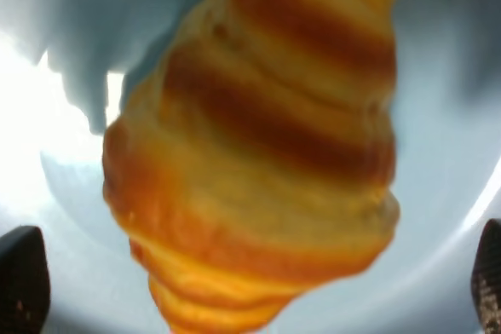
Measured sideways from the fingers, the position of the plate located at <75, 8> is 1.9 in to the left.
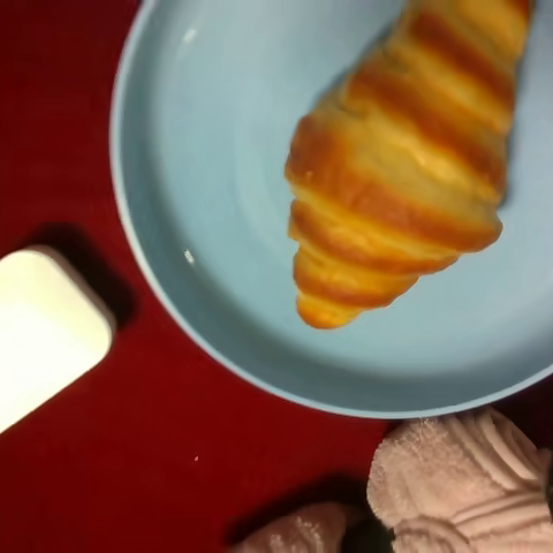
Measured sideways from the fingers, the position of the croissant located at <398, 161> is 1.8 in to the right.
